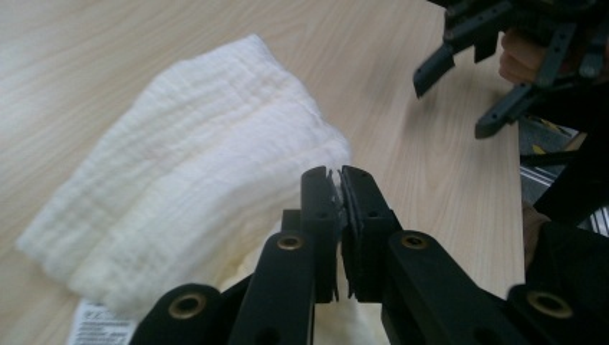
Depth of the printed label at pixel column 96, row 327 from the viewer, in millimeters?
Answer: ~140 millimeters.
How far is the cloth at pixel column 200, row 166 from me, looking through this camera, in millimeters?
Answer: ~172 millimeters.
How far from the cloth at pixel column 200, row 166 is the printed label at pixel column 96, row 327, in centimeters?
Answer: ~8.8 centimeters.
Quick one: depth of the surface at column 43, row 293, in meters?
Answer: ~0.144 meters.
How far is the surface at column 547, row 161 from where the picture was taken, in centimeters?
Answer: ~109.9 centimeters.
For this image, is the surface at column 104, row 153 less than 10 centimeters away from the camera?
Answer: No.
